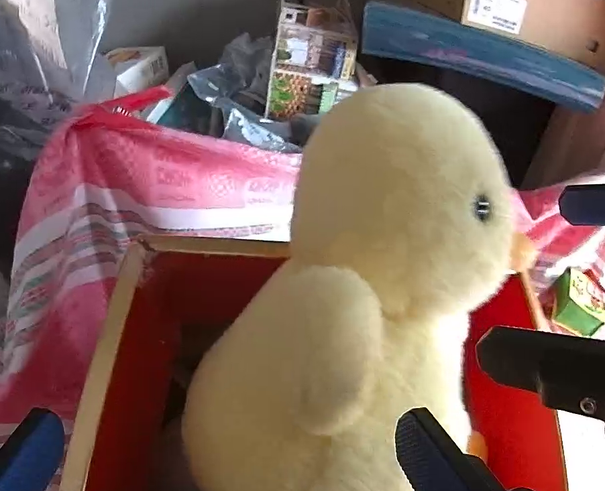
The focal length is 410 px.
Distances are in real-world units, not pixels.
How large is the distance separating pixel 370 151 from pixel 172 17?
2.671 ft

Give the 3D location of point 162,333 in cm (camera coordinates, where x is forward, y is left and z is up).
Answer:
(20.8, 7.4, -4.7)

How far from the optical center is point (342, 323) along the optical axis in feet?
0.366

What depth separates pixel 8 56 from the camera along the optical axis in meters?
0.160

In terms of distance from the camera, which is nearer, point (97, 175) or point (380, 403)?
point (380, 403)

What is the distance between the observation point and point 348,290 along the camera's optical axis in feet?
0.386

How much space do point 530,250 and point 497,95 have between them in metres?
0.534

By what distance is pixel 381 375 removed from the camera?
0.434 ft

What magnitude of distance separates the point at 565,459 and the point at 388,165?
19.1 centimetres

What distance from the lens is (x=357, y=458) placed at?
0.120 meters

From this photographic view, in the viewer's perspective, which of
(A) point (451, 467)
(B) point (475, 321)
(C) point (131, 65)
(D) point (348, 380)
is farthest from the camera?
(C) point (131, 65)

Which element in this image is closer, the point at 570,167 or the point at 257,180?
the point at 257,180

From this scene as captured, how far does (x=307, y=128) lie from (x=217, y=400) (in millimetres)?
499

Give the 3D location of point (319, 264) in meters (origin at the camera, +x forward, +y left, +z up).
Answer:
(0.144, -0.006, -0.006)

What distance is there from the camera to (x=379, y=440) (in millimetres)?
124

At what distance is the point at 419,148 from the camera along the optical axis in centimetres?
13.5

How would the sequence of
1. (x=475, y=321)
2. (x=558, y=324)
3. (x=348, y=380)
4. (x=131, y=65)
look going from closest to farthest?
(x=348, y=380), (x=475, y=321), (x=558, y=324), (x=131, y=65)

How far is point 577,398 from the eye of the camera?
78mm

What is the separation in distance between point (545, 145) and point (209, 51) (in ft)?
2.275

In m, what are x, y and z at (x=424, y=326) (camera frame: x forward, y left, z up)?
(0.146, -0.046, -0.029)

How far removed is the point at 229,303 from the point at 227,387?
8.7cm

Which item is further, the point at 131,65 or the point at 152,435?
the point at 131,65

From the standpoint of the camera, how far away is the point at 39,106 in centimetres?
20.2
